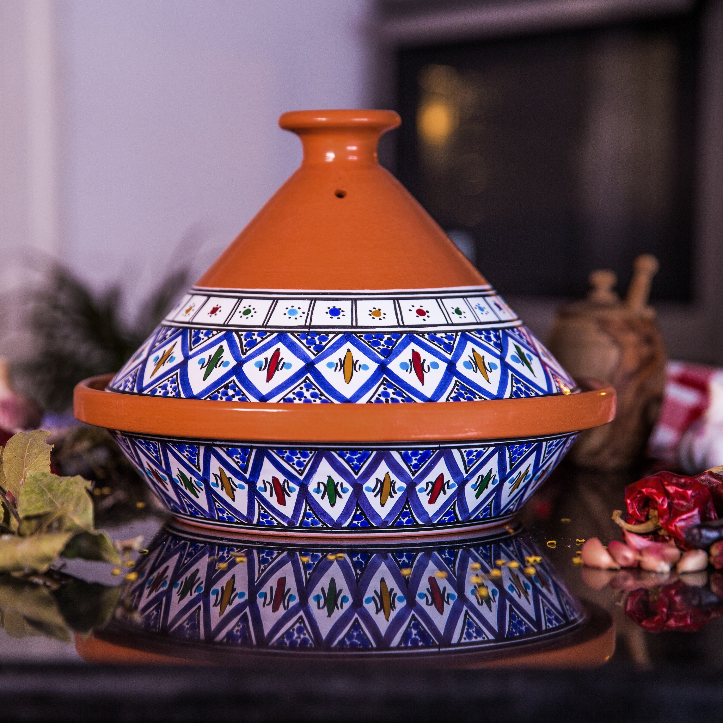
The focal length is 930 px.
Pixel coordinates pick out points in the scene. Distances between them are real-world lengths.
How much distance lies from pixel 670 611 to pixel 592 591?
0.15ft

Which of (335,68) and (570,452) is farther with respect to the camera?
(335,68)

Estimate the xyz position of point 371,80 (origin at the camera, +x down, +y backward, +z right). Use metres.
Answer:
(-1.17, -3.86, 0.04)

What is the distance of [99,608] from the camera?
441 millimetres

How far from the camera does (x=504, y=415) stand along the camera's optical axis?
50 cm

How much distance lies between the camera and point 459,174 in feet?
12.2

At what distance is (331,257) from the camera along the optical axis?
0.55 meters

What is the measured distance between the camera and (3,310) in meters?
2.48

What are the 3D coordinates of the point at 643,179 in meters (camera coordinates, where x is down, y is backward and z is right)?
(-0.64, -3.29, 1.00)

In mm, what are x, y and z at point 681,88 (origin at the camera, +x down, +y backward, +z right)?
(-931, -3164, 1093)

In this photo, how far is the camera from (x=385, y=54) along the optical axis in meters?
3.87

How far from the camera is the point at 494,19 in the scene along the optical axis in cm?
347

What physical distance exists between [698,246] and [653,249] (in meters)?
0.20

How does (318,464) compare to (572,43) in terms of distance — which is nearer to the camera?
(318,464)

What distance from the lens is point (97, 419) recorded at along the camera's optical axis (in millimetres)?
541

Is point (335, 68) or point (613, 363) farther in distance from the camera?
point (335, 68)

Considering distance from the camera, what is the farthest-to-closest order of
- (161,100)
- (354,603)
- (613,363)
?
(161,100) → (613,363) → (354,603)

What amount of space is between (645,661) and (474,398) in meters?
0.18

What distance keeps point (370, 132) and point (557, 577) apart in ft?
1.00

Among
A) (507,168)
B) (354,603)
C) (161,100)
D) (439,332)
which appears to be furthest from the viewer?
(507,168)

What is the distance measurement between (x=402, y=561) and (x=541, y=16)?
324 cm

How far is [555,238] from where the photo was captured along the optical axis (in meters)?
3.53

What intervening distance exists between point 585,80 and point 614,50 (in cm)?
14
